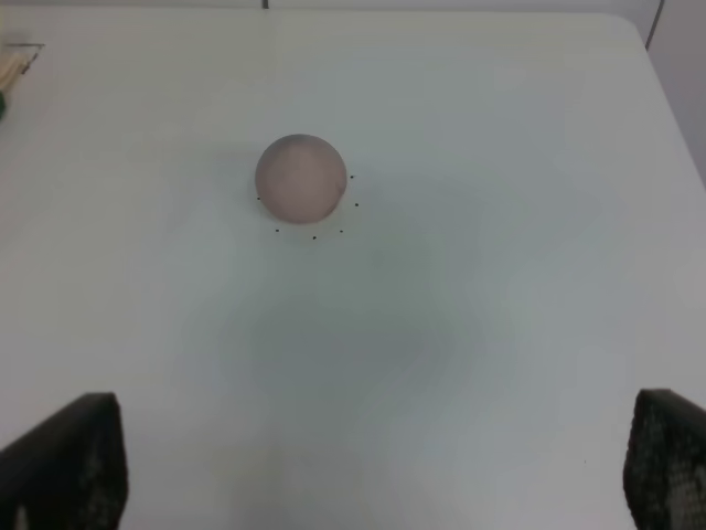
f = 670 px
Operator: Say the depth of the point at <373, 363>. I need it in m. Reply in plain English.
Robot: Roughly 0.432 m from the viewpoint.
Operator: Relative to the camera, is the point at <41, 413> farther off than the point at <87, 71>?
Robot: no
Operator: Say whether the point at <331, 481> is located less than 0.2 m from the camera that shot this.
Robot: no
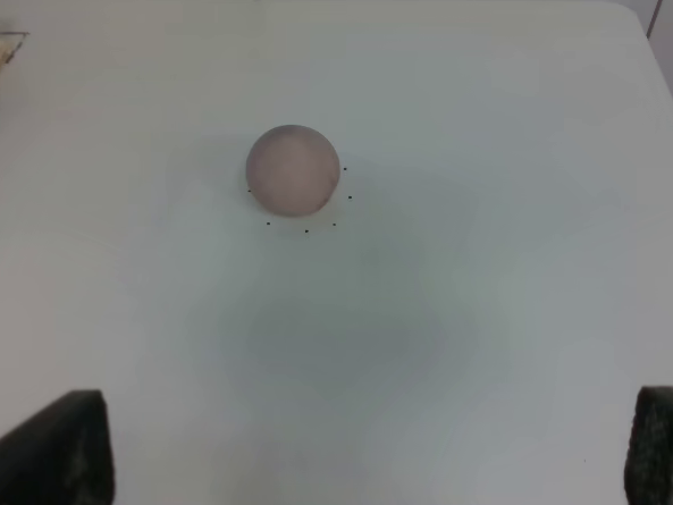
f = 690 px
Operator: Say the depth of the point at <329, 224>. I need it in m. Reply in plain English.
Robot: Roughly 0.508 m from the viewpoint.
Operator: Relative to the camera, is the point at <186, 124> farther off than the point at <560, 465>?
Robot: yes
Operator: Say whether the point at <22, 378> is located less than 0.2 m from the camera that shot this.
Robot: no
